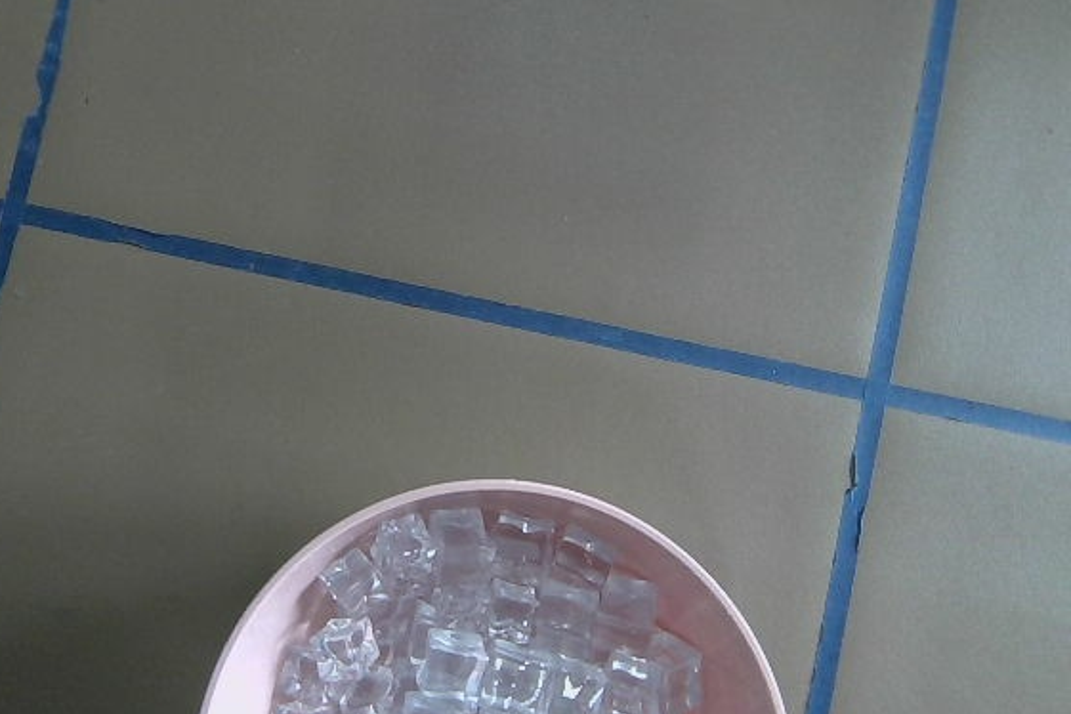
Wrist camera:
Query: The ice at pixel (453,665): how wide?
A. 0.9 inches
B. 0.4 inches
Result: A
